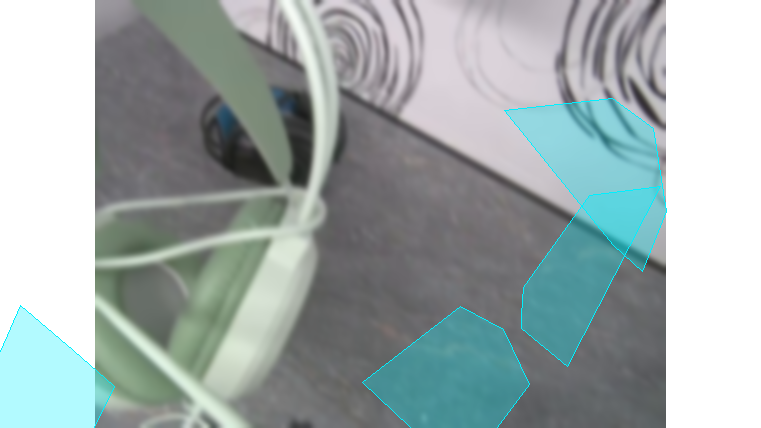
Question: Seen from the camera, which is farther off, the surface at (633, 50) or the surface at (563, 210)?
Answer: the surface at (563, 210)

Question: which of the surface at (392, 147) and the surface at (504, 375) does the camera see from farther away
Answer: the surface at (392, 147)

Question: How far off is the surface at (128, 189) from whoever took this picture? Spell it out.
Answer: forty-four centimetres

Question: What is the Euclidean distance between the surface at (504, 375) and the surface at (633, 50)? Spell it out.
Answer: forty centimetres

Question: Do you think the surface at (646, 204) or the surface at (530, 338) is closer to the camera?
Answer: the surface at (530, 338)

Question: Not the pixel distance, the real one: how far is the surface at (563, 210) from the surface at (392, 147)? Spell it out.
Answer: twenty-nine centimetres

